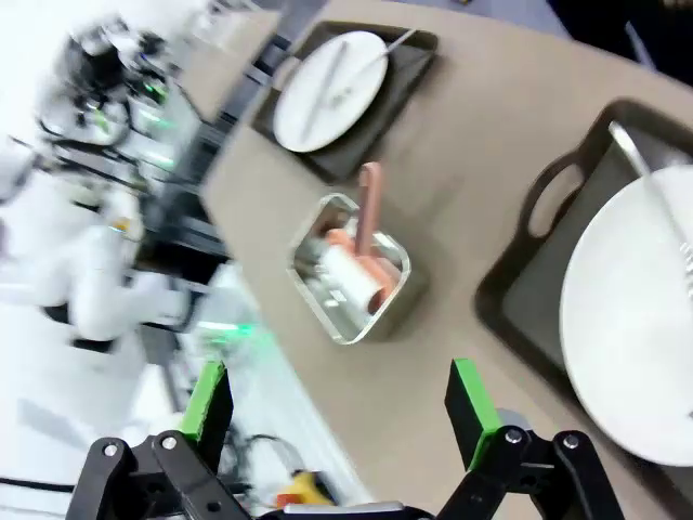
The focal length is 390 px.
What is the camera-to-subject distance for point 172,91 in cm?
229.7

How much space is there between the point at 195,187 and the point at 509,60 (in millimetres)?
1738

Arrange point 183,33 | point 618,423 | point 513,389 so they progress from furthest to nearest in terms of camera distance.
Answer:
point 183,33 → point 513,389 → point 618,423

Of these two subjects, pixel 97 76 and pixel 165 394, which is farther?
pixel 165 394

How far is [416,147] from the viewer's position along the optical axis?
1.653 ft

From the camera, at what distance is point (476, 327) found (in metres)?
0.39

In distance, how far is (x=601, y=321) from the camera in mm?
294

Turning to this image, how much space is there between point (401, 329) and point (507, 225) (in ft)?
0.55

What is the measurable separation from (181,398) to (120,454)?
1.10 meters

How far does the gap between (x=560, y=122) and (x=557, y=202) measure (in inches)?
3.84

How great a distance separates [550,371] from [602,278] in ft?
0.32

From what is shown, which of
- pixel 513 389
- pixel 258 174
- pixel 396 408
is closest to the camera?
pixel 513 389

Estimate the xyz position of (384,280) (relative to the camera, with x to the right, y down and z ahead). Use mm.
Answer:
(40, 15, 423)

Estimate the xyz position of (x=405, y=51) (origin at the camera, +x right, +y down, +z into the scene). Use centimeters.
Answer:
(9.2, -34.0, 55.2)

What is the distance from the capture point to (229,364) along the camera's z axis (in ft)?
3.03

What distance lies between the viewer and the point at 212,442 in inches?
4.52

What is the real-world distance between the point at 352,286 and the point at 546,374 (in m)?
0.24

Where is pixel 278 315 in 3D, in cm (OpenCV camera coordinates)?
(-10.8, 7.7, 60.5)

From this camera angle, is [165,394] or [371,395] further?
[165,394]

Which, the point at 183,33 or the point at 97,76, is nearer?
the point at 97,76

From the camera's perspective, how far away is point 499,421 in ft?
0.34

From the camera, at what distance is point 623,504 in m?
0.23

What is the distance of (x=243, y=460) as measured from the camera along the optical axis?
2.630ft
